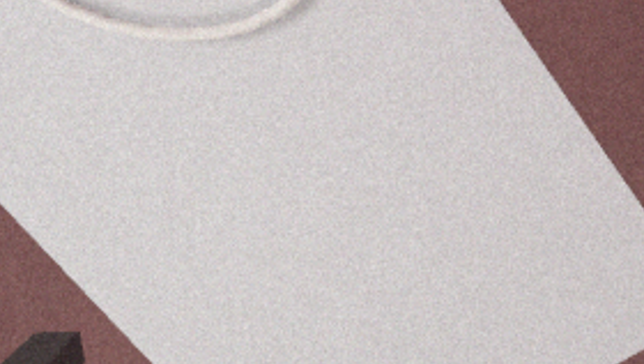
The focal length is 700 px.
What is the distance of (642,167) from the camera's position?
0.890 ft

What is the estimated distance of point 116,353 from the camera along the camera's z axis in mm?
337

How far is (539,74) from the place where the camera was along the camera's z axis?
0.26 m

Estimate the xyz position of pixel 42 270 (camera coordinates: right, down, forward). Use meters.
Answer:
(-0.122, 0.038, 0.324)

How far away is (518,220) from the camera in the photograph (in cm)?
28.6

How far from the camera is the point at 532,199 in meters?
0.28

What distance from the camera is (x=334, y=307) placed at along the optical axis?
0.31 m

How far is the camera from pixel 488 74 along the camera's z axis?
26.5 centimetres

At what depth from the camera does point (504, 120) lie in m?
0.27

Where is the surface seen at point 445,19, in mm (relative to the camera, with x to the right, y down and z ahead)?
(47, -62, 259)

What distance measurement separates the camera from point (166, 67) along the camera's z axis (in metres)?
0.28
